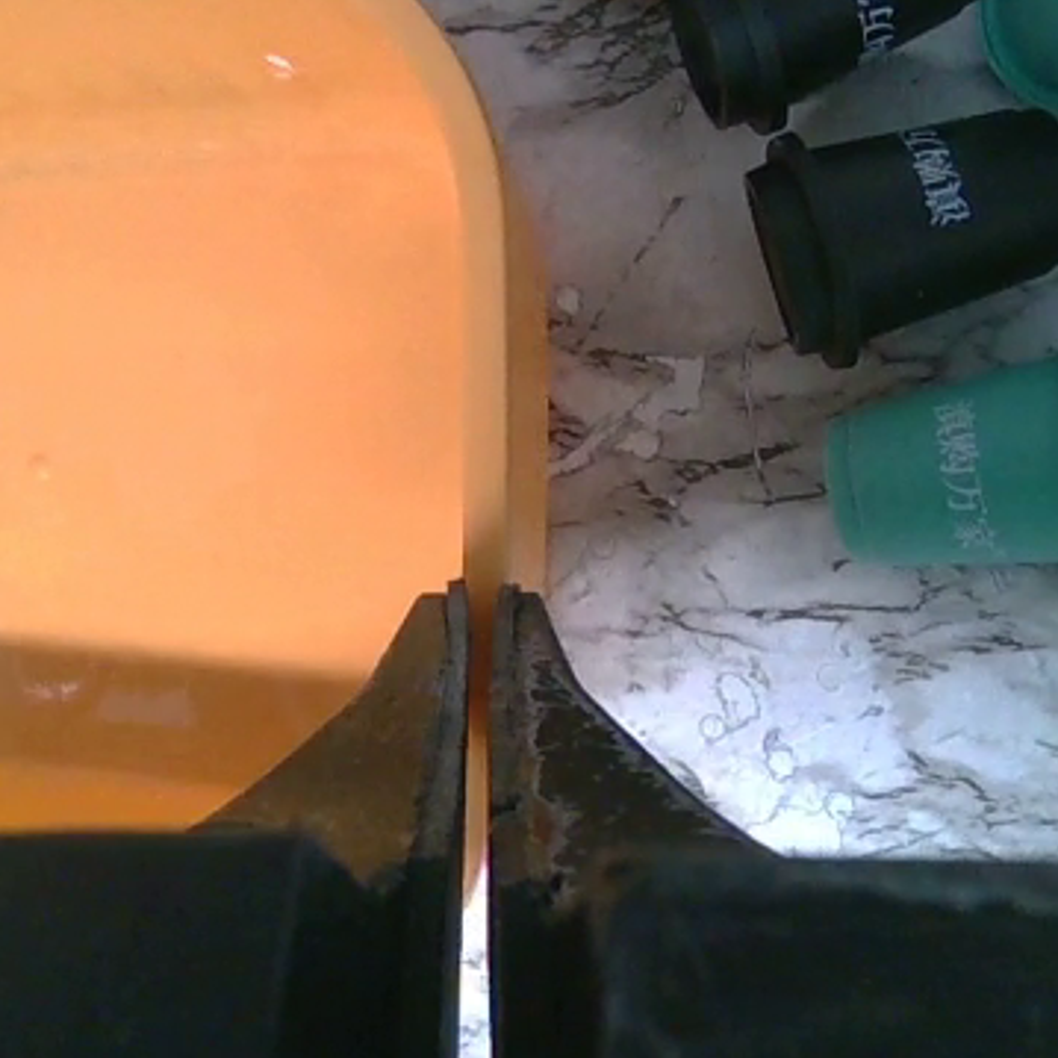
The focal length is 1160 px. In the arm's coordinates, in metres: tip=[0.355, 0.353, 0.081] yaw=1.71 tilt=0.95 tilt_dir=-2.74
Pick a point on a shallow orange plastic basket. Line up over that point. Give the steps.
Shallow orange plastic basket: pixel (51, 316)
Where the gripper would land: (593, 594)
Gap right in the picture ≈ -0.112 m
Gap up in the picture ≈ 0.056 m
Picture right, in the arm's axes = (cos(yaw), sin(yaw)) = (cos(1.71), sin(1.71)) = (-0.139, 0.990)
Picture up, in the arm's axes = (-sin(yaw), cos(yaw)) = (-0.990, -0.139)
Move = gap right × picture right + gap up × picture up = -0.112 × (-0.139, 0.990) + 0.056 × (-0.990, -0.139) = (-0.040, -0.119) m
Target = tip + move = (0.355, 0.353) + (-0.040, -0.119) = (0.315, 0.234) m
Distance to move = √((-0.040)² + (-0.119)²) = 0.126 m
Lined up before moving (within 0.02 m)? 0.126 ≥ 0.02, so no
